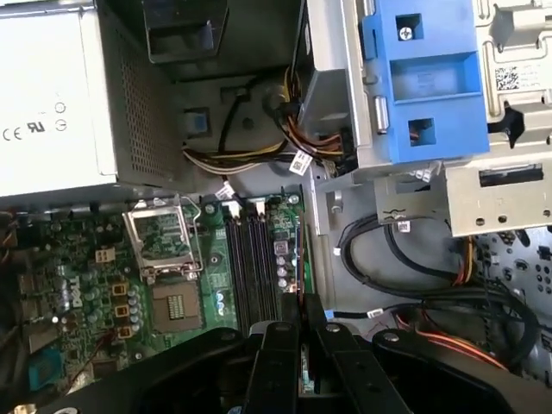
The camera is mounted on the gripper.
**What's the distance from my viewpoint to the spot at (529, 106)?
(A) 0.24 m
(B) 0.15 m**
B

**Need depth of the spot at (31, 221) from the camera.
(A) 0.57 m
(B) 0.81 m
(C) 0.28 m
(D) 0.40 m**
C

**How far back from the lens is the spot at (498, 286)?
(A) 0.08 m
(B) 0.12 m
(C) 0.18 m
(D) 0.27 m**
D

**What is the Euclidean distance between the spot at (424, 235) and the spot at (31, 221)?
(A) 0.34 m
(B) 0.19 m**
A

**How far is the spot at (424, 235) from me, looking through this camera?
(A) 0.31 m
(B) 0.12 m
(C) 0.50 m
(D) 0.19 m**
A

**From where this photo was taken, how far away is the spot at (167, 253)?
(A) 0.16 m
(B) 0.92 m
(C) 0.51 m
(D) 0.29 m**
D

